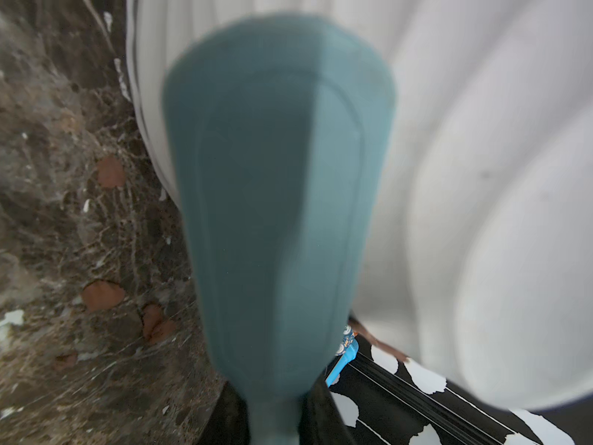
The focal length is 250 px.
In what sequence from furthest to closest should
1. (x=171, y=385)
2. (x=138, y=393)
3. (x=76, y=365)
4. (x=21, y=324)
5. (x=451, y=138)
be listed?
(x=171, y=385)
(x=76, y=365)
(x=21, y=324)
(x=138, y=393)
(x=451, y=138)

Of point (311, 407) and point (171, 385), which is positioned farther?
point (171, 385)

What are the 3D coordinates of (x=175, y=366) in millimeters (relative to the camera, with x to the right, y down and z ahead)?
(-102, 112, 197)

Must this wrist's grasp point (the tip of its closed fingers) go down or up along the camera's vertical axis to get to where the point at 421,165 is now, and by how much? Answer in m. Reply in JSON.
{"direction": "up", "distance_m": 0.063}

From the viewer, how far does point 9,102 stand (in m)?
0.09

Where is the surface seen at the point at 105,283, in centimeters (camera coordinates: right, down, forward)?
(-10.9, 3.3, 13.1)

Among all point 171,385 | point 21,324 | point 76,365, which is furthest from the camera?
point 171,385

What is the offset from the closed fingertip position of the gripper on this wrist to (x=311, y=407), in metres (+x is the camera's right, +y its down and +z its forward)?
(0.013, -0.007, -0.028)

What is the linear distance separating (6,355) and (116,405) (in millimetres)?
91

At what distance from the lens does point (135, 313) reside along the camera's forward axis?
154mm

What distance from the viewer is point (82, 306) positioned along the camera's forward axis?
0.13 meters

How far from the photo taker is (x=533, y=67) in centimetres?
4.0

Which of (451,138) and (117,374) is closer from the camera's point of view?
(451,138)

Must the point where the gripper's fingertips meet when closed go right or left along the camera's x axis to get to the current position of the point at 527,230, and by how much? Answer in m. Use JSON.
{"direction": "right", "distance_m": 0.047}

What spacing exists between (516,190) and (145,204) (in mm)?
159

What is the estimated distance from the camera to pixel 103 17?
10.3 cm

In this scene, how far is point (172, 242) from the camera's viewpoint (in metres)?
0.16

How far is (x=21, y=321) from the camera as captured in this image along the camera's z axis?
0.11m

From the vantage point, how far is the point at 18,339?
106 millimetres

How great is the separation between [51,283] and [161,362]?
0.10m

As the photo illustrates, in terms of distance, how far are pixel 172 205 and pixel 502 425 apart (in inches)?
30.78

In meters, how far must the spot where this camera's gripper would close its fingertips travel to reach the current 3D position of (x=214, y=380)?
0.20

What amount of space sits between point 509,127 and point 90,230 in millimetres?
162

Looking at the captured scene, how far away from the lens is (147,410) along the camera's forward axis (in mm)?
185

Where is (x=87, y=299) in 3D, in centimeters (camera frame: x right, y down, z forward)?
(-11.6, 4.0, 12.6)

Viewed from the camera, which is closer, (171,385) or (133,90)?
(133,90)

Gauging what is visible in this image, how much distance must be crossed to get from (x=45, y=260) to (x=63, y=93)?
7.2 cm
